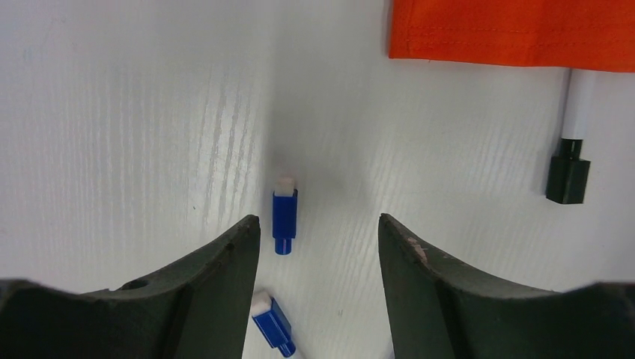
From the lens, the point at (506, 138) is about one hundred sixty-five millimetres away.
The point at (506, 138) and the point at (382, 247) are ninety-one millimetres apart.
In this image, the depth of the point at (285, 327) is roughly one hundred eighty-three millimetres.
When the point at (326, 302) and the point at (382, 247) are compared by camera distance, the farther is the point at (326, 302).
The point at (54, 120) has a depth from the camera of one hundred fifty-three millimetres.
